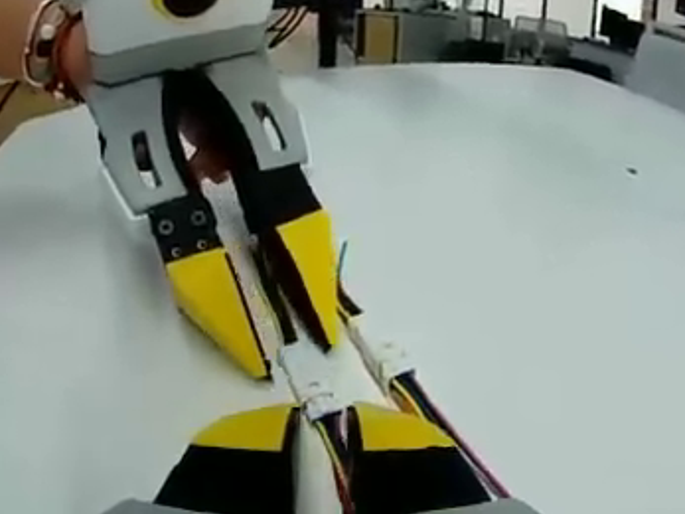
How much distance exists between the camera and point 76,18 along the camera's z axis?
16.2cm

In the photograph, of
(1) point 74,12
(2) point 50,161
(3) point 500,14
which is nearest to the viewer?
(1) point 74,12

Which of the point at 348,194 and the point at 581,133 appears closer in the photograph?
the point at 348,194

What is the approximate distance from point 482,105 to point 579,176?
210mm

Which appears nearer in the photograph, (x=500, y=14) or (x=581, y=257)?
(x=581, y=257)

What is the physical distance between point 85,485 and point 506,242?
22.3 cm

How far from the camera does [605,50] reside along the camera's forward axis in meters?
3.433

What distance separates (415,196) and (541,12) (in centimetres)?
628.3

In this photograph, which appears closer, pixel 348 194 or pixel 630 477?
pixel 630 477

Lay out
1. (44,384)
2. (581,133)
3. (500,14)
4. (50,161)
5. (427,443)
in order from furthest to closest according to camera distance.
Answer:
1. (500,14)
2. (581,133)
3. (50,161)
4. (44,384)
5. (427,443)

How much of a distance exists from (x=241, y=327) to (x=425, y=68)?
68.2cm

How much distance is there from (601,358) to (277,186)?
151 millimetres

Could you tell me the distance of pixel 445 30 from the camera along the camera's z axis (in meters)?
4.589

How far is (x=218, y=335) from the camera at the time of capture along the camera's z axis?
0.137 metres

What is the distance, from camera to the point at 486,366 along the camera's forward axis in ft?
0.485

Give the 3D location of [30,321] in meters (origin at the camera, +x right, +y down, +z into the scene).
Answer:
(-0.145, 0.034, 0.154)

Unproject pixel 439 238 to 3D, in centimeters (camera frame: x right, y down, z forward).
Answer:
(5.2, -1.0, 22.1)

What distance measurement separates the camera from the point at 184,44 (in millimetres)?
139

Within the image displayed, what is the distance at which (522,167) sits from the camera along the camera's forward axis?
1.019ft

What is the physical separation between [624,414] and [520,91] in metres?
0.568

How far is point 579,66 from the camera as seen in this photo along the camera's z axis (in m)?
3.743

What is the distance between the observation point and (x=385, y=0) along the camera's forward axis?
16.629 feet

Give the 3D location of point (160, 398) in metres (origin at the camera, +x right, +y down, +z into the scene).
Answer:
(-0.063, 0.051, 0.132)
